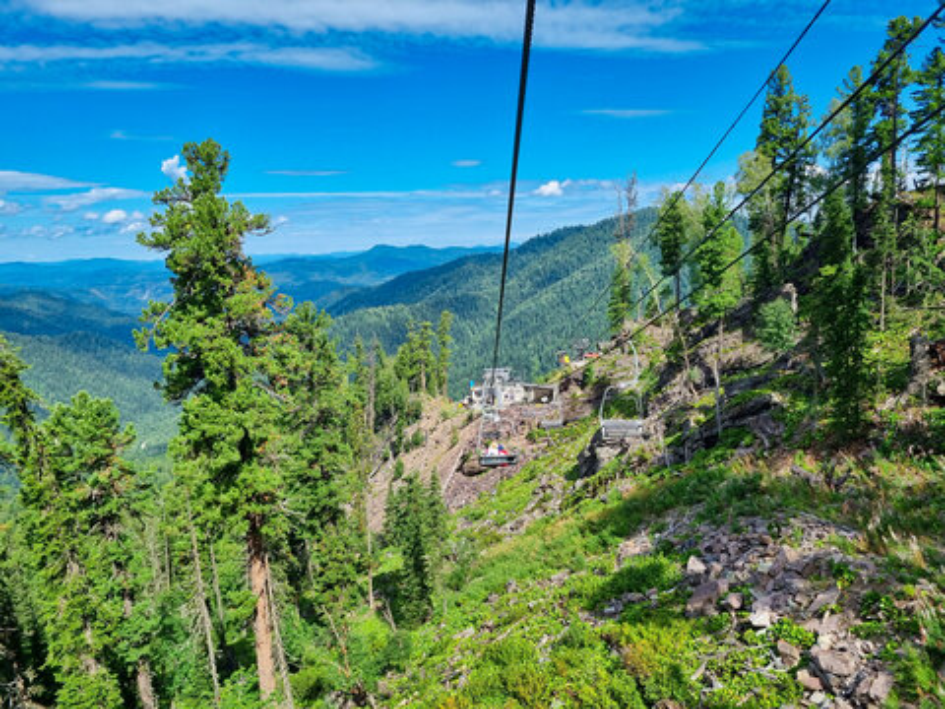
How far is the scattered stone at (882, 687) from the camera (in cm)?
635.2
